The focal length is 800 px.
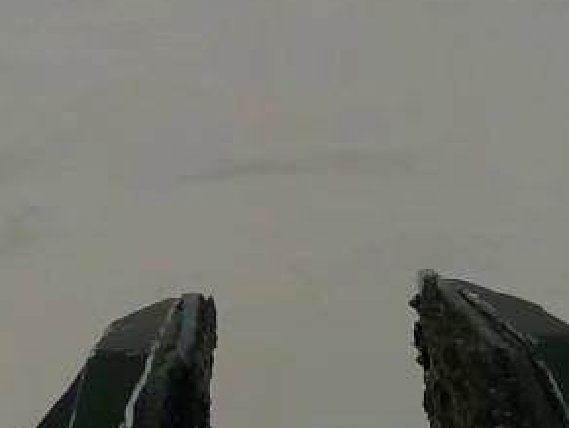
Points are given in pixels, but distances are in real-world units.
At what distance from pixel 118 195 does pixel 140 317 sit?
0.244m

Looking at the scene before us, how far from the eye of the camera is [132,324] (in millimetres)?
88

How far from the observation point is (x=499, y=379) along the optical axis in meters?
0.077

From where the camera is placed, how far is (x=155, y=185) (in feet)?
1.088

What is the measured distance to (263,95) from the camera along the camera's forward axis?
0.362 metres

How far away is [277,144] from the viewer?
34.6 cm

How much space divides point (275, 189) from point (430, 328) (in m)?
0.234

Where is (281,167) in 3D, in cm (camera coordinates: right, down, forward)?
(-0.3, -1.9, 33.9)

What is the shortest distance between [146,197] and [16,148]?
0.064m

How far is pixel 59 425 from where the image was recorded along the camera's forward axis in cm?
7.2

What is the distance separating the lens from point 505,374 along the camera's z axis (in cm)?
7.6

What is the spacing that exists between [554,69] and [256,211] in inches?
6.39

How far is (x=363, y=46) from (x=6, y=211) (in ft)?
0.597

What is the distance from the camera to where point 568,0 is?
0.407m

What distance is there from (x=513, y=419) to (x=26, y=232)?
0.275 metres

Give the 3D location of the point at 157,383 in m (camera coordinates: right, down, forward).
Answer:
(-0.012, 0.017, 0.075)

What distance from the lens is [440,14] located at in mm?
397

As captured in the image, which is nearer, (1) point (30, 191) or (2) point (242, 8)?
(1) point (30, 191)

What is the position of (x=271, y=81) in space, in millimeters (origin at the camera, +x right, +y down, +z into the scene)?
(-7, -60, 367)
